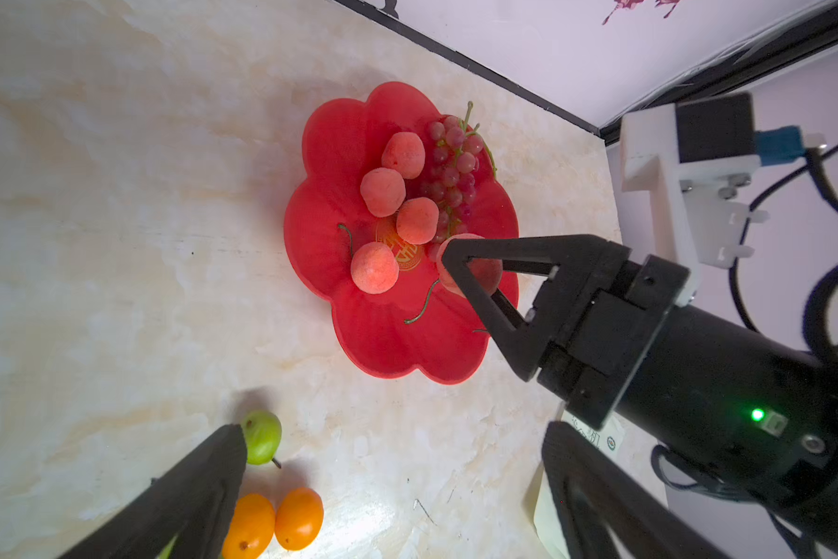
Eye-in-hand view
In which direction and by how much should the end effector translate sideways to align with the orange near (300, 513)? Answer in mm. Leave out the unit. Count right as positive.
-59
In which direction and by how much should the end effector translate sideways to align with the red flower-shaped fruit bowl near (350, 128)? Answer in mm. Leave out the unit. Positive means right.
-31
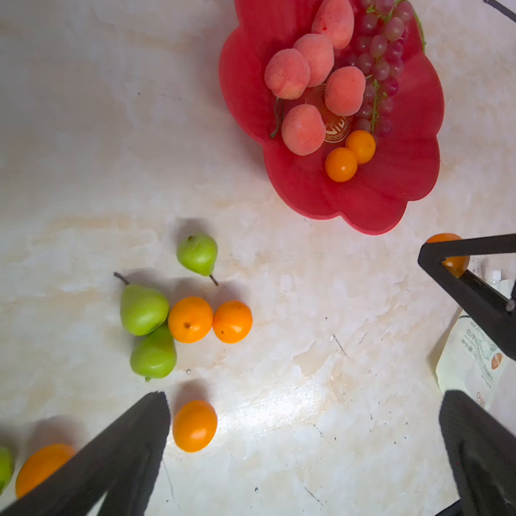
In which direction and by how much should the end effector translate sideways to align with the fruit bowl near (396, 178)? Answer in mm. Leave out the unit. Count right as positive.
109
In which direction and by how much should the end effector translate sideways to align with the orange near (233, 316)? Answer in mm. Leave out the unit. Count right as positive.
-53
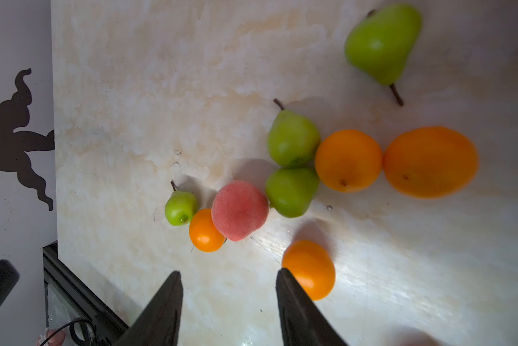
In which direction and by how much should the end effector translate sideways to align with the orange near (431, 159)? Answer in mm. Leave out the unit. Use signs: + is right.
90
In which direction and by how much should the end effector translate sideways to align with the green pear near (292, 184)? Answer in mm. Leave out the unit. Count right as positive.
39
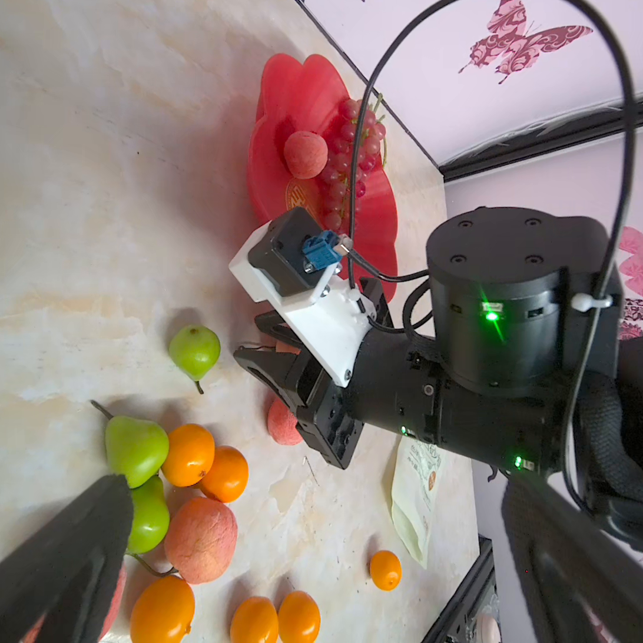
In which direction and by how much should the end effector translate sideways to align with the fruit bowl near (302, 89)? Answer in mm. Leave out the unit. Count right as positive.
-6
